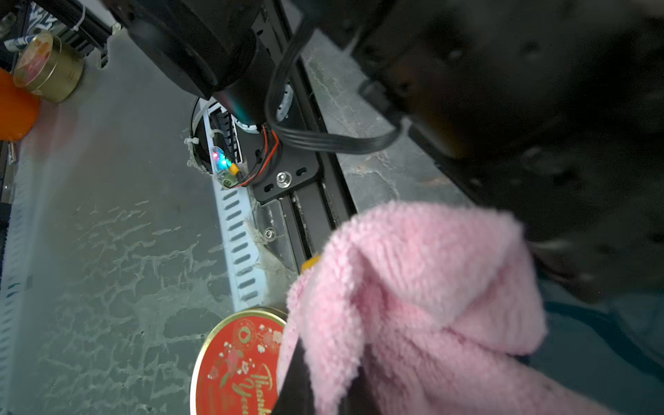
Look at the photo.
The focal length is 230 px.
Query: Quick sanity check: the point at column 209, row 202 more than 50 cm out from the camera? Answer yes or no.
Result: No
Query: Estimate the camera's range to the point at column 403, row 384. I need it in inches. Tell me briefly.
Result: Looking through the camera, the point at column 403, row 384 is about 3.1 in away.
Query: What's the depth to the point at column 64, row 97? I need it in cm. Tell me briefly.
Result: The point at column 64, row 97 appears at a camera distance of 40.1 cm.
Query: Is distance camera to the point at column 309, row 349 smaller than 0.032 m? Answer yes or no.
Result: No
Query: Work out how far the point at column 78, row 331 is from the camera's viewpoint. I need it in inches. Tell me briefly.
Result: The estimated depth of the point at column 78, row 331 from the camera is 10.6 in.
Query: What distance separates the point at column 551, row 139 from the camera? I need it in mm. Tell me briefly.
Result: The camera sees the point at column 551, row 139 at a depth of 64 mm.
